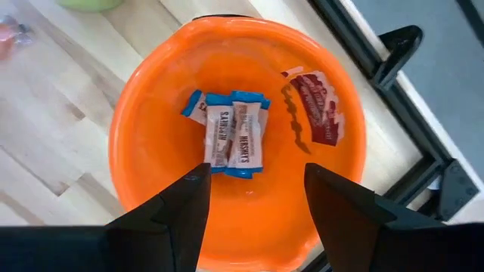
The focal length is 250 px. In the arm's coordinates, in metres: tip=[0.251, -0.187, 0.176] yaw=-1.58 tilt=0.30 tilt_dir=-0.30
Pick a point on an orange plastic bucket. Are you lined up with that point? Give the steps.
Orange plastic bucket: at (225, 54)
Where the gripper would land: (239, 142)
Error right in the image ≈ -0.016 m
Error up in the image ≈ 0.074 m
Image right, in the arm's axes = (cos(yaw), sin(yaw)) = (cos(-1.58), sin(-1.58)) = (-0.009, -1.000)
Image up, in the arm's axes = (-sin(yaw), cos(yaw)) = (1.000, -0.009)
Move = error right × image right + error up × image up = -0.016 × (-0.009, -1.000) + 0.074 × (1.000, -0.009) = (0.074, 0.015) m
New position = tip + move = (0.251, -0.187) + (0.074, 0.015) = (0.325, -0.172) m
Length of the move = √(0.074² + 0.015²) = 0.076 m
Lined up (within 0.02 m)? 0.076 ≥ 0.02, so no
